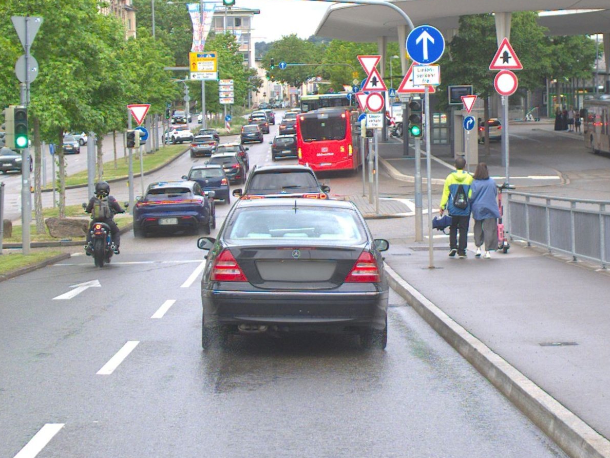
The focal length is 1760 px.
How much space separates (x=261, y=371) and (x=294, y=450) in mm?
4155

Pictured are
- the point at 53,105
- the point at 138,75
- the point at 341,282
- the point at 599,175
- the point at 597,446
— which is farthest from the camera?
the point at 599,175

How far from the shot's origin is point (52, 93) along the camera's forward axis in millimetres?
43968

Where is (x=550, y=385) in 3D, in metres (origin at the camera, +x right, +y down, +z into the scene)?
(1.70, 1.07, 12.18)

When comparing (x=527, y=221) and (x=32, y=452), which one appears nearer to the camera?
(x=32, y=452)

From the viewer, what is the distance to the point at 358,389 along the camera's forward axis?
13.2 metres

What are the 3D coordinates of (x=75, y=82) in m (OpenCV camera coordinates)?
(-5.73, -3.63, 43.91)

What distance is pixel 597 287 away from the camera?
2198 cm

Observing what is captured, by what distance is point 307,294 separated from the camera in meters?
14.8

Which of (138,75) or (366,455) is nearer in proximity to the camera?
(366,455)

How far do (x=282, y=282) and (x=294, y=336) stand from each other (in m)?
0.63

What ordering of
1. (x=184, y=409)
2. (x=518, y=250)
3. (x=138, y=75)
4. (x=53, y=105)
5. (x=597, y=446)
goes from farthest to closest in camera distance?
(x=138, y=75) > (x=53, y=105) > (x=518, y=250) > (x=184, y=409) > (x=597, y=446)

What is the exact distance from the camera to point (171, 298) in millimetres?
23410

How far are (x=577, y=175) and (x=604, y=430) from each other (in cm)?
6404

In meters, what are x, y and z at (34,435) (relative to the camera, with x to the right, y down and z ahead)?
(-1.65, 1.25, 10.77)

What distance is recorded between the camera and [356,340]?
1582cm

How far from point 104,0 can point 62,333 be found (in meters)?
28.0

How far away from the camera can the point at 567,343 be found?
1518 cm

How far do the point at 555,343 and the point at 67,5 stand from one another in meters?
30.4

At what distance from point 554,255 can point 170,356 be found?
1549cm

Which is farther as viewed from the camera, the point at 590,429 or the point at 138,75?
the point at 138,75

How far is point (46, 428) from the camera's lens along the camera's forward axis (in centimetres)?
1112

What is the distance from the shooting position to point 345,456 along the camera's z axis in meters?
9.90
